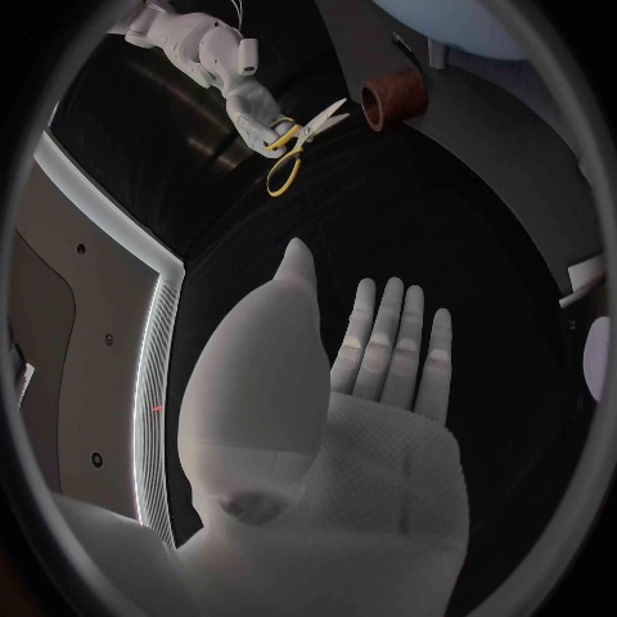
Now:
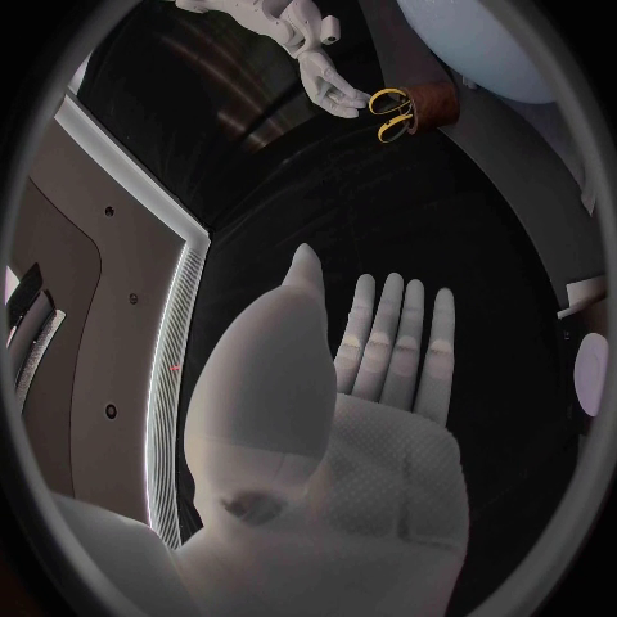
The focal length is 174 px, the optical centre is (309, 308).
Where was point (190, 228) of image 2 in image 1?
[164, 259]
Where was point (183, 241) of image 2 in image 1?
[156, 273]
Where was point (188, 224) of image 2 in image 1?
[161, 255]
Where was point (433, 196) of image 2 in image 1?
[407, 195]
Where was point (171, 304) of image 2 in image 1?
[148, 340]
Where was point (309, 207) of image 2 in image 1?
[280, 225]
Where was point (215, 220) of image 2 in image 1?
[188, 249]
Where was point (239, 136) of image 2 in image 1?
[208, 160]
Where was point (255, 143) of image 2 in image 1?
[225, 165]
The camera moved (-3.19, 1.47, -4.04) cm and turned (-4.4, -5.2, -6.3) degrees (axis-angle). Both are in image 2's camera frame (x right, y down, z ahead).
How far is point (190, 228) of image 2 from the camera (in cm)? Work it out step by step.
In image 1: (164, 259)
Lens distortion: too large to triangulate
Depth ≈ 132.7 cm
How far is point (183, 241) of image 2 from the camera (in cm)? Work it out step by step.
In image 1: (156, 273)
Lens distortion: too large to triangulate
Depth ≈ 125.2 cm
